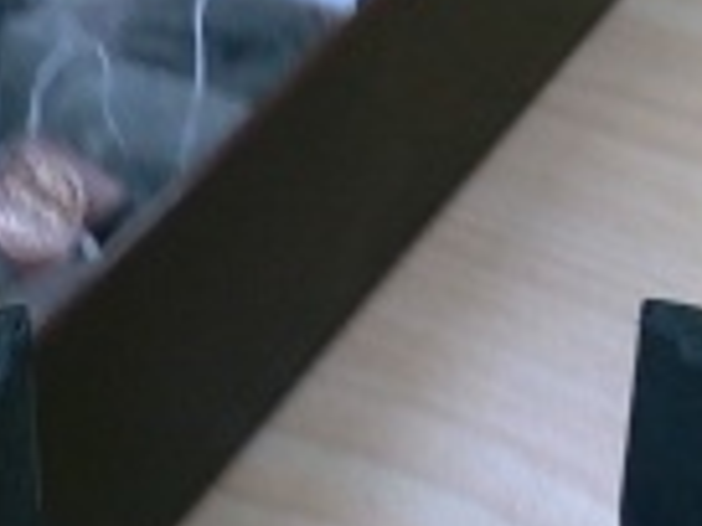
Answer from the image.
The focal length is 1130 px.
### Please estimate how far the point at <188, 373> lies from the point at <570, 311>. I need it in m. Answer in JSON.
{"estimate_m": 0.076}

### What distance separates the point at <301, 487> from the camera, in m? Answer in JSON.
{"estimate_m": 0.189}

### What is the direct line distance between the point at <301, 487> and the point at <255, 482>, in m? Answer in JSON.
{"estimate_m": 0.008}

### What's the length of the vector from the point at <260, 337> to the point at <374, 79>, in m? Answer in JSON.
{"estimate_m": 0.045}

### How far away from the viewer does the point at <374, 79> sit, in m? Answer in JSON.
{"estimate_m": 0.177}

